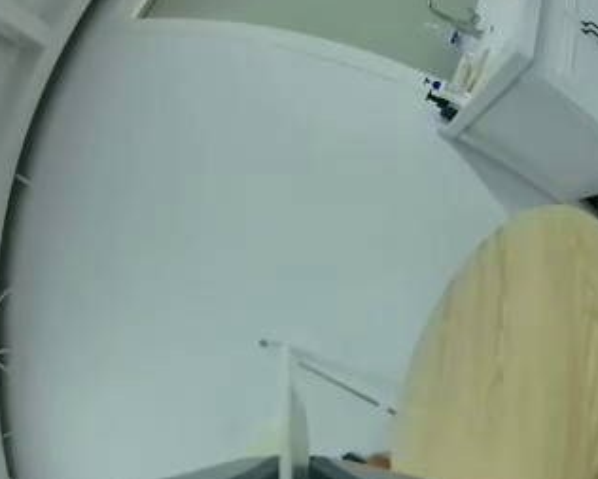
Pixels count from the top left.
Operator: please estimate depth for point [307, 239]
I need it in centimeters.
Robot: 103.4
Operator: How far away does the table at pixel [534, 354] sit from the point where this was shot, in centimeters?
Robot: 26.5
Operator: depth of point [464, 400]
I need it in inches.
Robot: 14.0
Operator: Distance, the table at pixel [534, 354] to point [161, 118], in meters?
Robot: 1.391
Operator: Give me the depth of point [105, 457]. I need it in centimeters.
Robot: 106.2
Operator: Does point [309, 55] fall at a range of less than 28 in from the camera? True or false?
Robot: false
